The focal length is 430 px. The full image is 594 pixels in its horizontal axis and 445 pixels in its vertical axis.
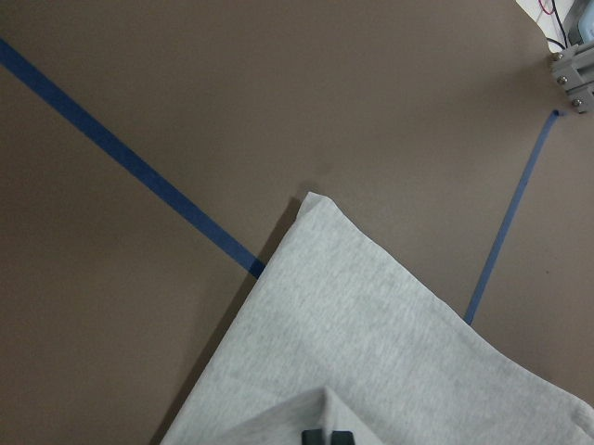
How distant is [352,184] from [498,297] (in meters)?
0.188

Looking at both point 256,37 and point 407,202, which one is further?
point 407,202

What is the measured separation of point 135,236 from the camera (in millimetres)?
252

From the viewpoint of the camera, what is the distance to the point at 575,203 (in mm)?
506

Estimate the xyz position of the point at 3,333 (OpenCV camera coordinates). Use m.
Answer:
(-0.145, 0.053, 0.211)

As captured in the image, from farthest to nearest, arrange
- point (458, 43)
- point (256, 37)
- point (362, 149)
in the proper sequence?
point (458, 43), point (362, 149), point (256, 37)

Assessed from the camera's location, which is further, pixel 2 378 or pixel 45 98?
pixel 45 98

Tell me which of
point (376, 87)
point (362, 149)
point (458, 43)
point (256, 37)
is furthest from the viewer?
point (458, 43)

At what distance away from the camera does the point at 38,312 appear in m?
0.220

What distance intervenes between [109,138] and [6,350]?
125mm

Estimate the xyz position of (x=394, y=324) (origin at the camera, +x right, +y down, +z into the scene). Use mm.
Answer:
(73, 75, 325)

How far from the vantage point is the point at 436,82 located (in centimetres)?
42.0

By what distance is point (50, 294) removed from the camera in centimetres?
22.4

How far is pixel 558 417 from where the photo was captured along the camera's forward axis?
1.336 feet

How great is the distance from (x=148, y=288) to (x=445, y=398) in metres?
0.242

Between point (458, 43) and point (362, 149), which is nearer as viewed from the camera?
point (362, 149)

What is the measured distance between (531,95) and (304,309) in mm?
385

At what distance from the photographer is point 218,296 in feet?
0.882

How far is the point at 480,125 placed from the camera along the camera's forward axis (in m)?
0.440

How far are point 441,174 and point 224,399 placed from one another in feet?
0.896

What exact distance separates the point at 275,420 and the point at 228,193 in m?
0.142

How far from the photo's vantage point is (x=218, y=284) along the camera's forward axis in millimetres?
271

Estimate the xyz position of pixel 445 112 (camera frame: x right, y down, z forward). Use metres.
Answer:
(0.144, -0.109, 0.419)
